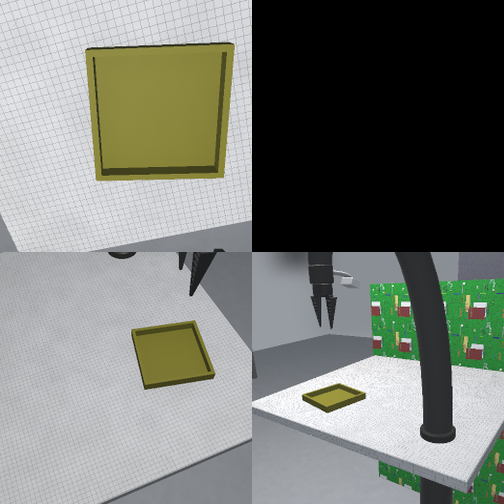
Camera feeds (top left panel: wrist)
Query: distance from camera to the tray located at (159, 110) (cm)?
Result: I'd say 38.0 cm.
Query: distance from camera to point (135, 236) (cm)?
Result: I'd say 44.8 cm.
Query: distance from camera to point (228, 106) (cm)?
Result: I'd say 35.7 cm.
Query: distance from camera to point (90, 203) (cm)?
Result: I'd say 43.1 cm.
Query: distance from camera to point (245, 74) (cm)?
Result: I'd say 36.7 cm.
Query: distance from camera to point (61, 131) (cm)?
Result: I'd say 39.5 cm.
